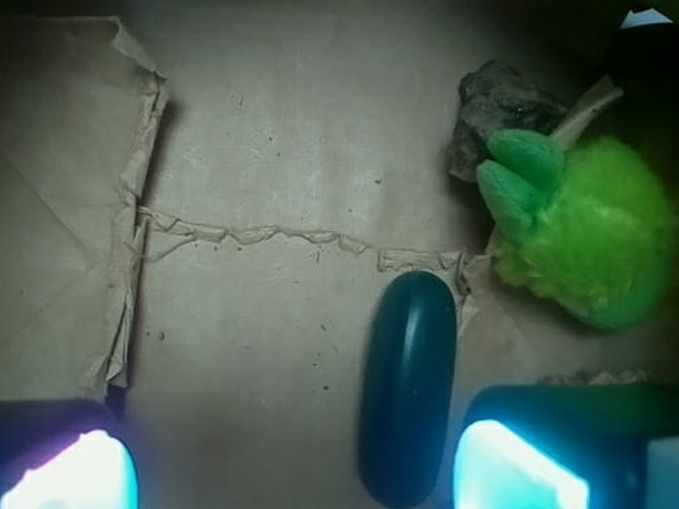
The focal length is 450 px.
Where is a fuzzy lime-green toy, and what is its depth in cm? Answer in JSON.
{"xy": [583, 217], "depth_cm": 10.6}
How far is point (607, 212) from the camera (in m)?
0.104
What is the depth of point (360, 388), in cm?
14.8
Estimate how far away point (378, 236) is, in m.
0.148
